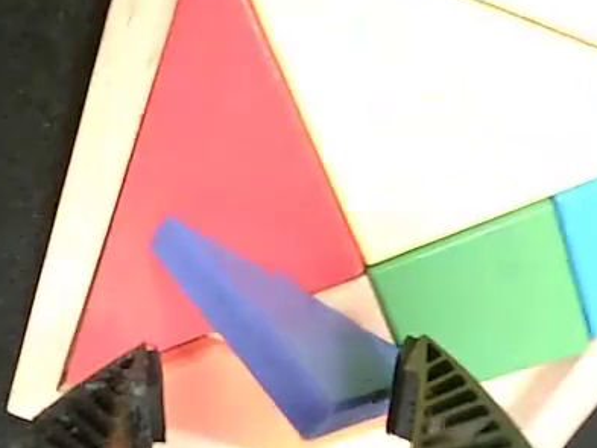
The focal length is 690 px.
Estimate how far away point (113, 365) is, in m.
0.12
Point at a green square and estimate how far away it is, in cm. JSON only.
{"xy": [491, 290], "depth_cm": 14.4}
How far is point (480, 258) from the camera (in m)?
0.14
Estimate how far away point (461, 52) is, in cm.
12.5
